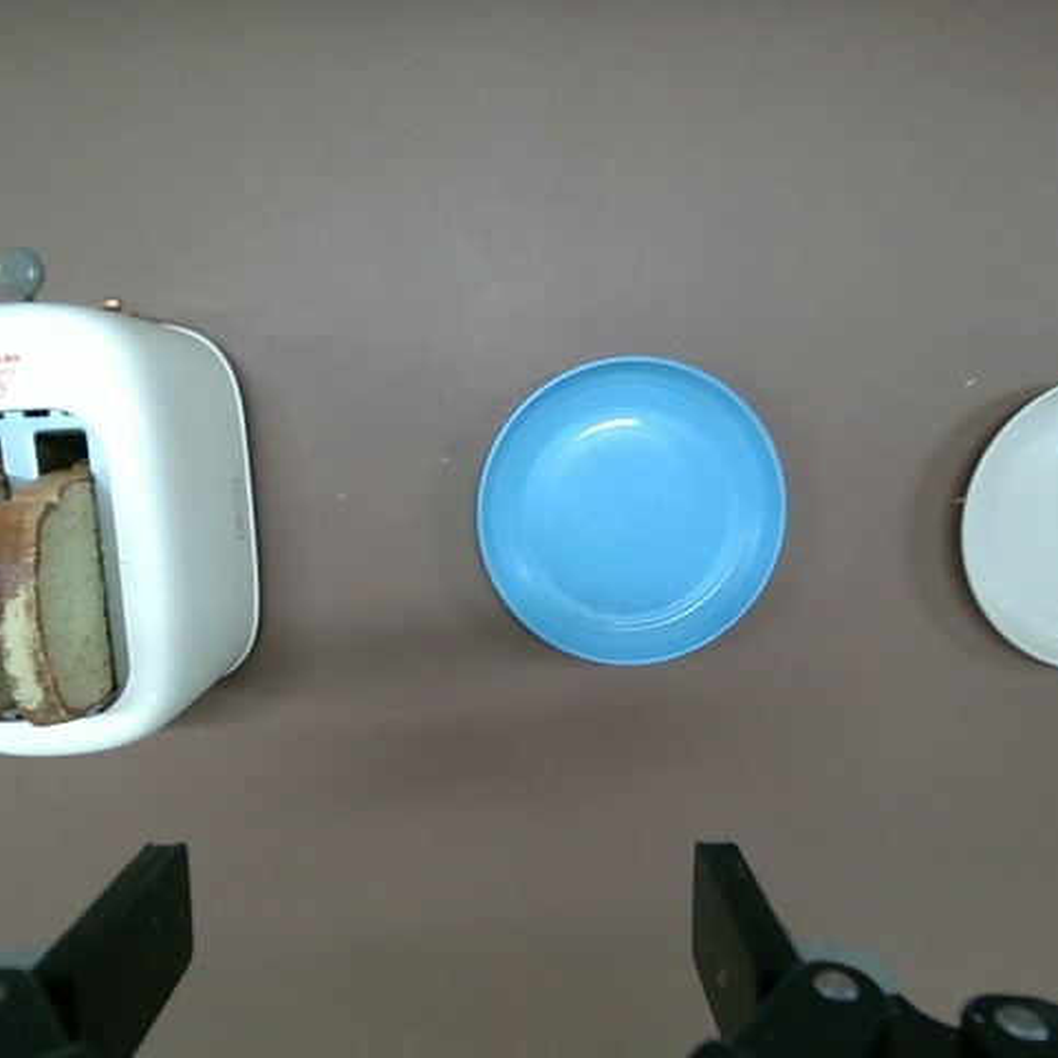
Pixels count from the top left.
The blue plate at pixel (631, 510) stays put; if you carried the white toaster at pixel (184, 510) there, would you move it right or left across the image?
Right
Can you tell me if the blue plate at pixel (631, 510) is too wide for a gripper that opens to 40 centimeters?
No
